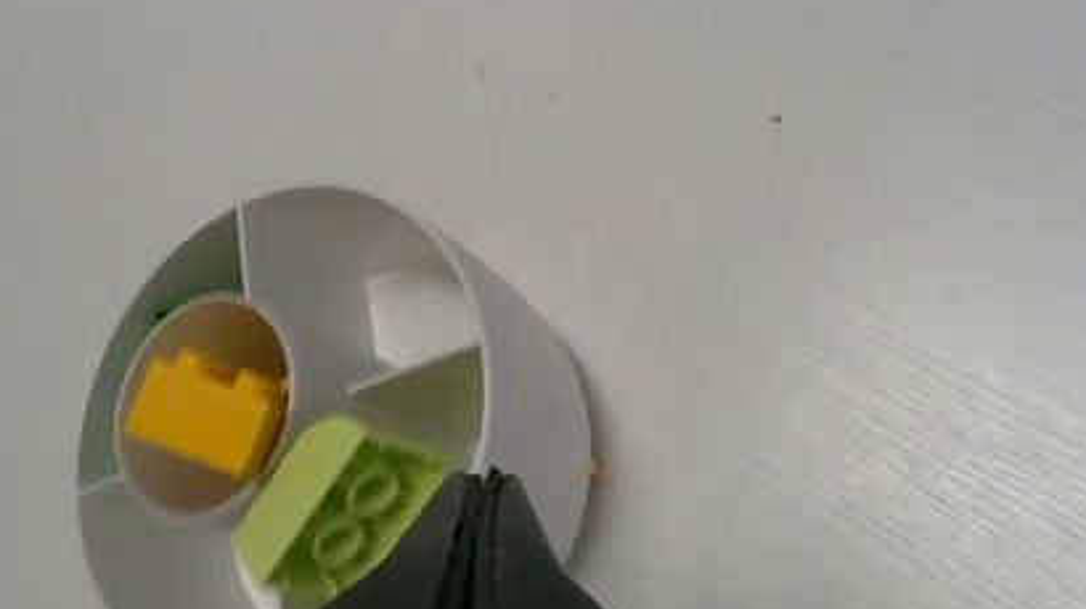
Hit the yellow lego at column 205, row 409 from its right side, as seen in the image: would it move toward the picture's middle?
no
Suppose a sheet of paper hides the photo's right half. Would most of the yellow lego at column 205, row 409 be hidden?
no
